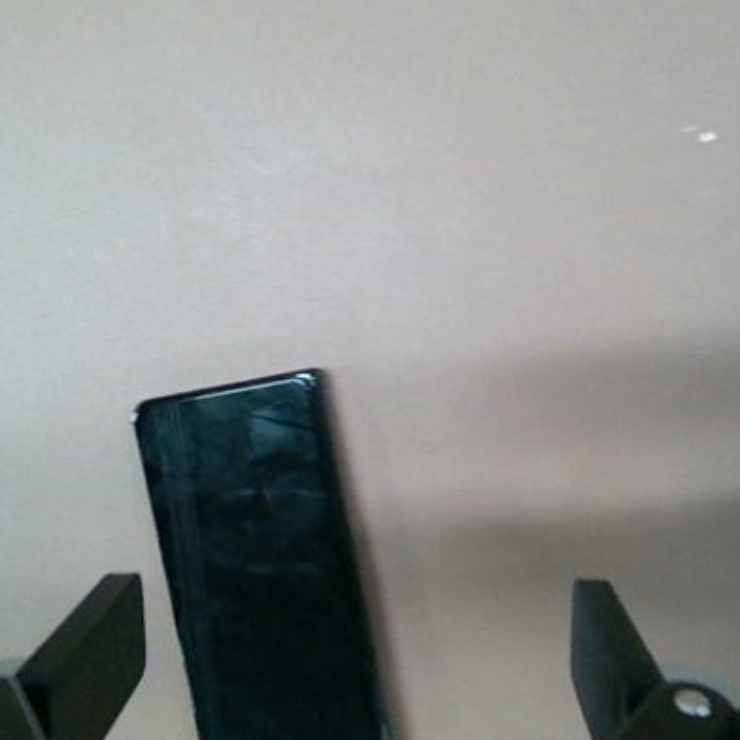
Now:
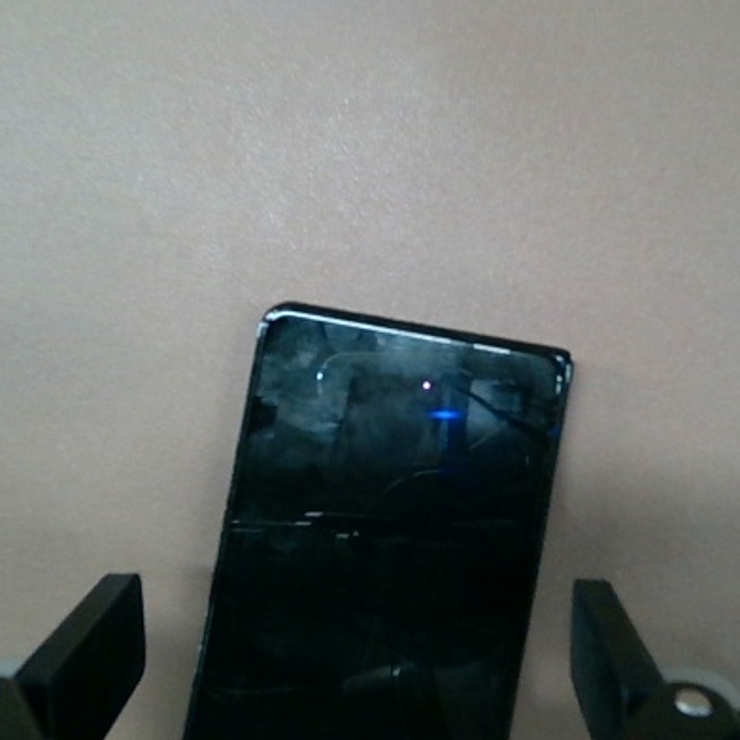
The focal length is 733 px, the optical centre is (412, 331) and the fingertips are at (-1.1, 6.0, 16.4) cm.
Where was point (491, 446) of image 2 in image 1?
[285, 444]
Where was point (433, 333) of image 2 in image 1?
[225, 389]
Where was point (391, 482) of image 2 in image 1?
[238, 484]
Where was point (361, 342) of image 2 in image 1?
[189, 409]
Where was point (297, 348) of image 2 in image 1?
[155, 427]
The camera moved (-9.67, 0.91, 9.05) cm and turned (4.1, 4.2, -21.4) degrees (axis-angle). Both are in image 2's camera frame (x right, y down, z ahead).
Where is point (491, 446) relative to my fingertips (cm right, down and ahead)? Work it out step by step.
Match in image 1: (285, 444)
Lens distortion: small
With the camera's turn undone = (285, 444) rotated by (-4.1, -4.2, 21.4) degrees = (185, 433)
Parallax in x = 185 - 491 = -306 px
Pixels from centre = 185 - 412 = -227 px
Depth = (focal length * move right - pixels from centre * move ahead) / parallax = (733 * (-9.67) - (-227) * 9.05) / (-306) = (-7088.11 - (-2054.35)) / (-306) = -5033.76 / (-306) = 16.5 cm
Right of the camera = (x - centre x) * depth / focal length = (491 - 412) * 16.5 / 733 = 1.8 cm
Down from the camera = (y - centre y) * depth / focal length = (446 - 331) * 16.5 / 733 = 2.6 cm
Offset = (right, down, depth) - fingertips = (1.8, 2.6, 16.5) - (-1.1, 6.0, 16.4) = (2.9, -3.4, 0.1) cm
Would closing now pinch that exact spot? no
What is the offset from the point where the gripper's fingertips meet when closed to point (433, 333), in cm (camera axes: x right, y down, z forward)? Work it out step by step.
Match in image 1: (225, 389)
Lens distortion: small
With the camera's turn undone = (225, 389) rotated by (-4.1, -4.2, 21.4) degrees = (148, 358)
Parallax in x = 148 - 433 = -285 px
Pixels from centre = 148 - 412 = -264 px
Depth = (focal length * move right - pixels from centre * move ahead) / parallax = (733 * (-9.67) - (-264) * 9.05) / (-285) = (-7088.11 - (-2389.2)) / (-285) = -4698.91 / (-285) = 16.5 cm
Right of the camera = (x - centre x) * depth / focal length = (433 - 412) * 16.5 / 733 = 0.5 cm
Down from the camera = (y - centre y) * depth / focal length = (333 - 331) * 16.5 / 733 = 0.0 cm
Offset = (right, down, depth) - fingertips = (0.5, 0.0, 16.5) - (-1.1, 6.0, 16.4) = (1.6, -6.0, 0.1) cm
Would closing now pinch that exact spot? no
